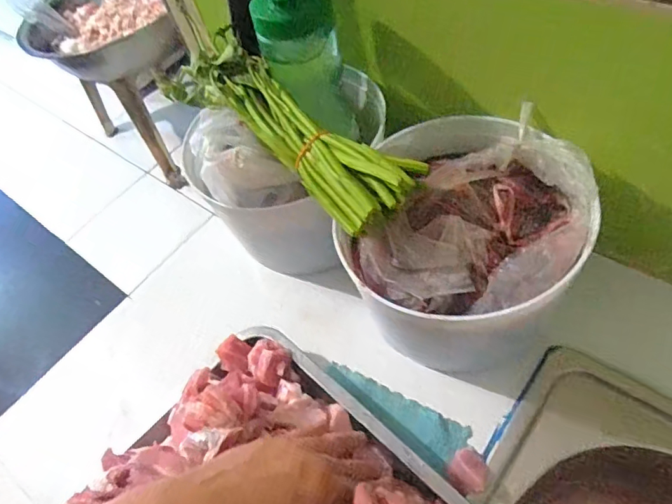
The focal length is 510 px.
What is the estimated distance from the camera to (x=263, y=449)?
31.5 centimetres

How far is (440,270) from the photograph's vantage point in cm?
39.7

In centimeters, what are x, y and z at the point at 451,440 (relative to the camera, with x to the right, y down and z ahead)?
(10.0, 16.3, 43.8)

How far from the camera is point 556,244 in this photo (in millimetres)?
383

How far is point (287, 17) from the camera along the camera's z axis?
1.447 feet

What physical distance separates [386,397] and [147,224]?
1.749 metres

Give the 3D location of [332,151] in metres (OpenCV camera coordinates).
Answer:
(-0.003, -0.083, 0.417)

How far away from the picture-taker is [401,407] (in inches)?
18.30

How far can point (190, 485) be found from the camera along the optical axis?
0.275 meters

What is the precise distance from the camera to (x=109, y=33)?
1629 millimetres

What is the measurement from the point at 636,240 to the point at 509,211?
15.8cm

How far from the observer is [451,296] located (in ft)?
1.290

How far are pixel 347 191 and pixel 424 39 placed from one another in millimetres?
203

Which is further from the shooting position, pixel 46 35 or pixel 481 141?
pixel 46 35

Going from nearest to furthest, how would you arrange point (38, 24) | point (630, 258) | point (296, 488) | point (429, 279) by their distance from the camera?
point (296, 488), point (429, 279), point (630, 258), point (38, 24)

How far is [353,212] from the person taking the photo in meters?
0.389

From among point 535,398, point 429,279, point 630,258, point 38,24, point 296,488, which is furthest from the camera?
point 38,24

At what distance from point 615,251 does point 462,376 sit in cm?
19.1

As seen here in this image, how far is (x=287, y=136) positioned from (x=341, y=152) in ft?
0.201

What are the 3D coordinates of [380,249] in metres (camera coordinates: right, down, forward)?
(0.037, -0.002, 0.413)

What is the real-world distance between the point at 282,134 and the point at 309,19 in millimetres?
107

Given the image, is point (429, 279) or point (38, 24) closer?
point (429, 279)

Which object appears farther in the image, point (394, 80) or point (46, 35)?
point (46, 35)
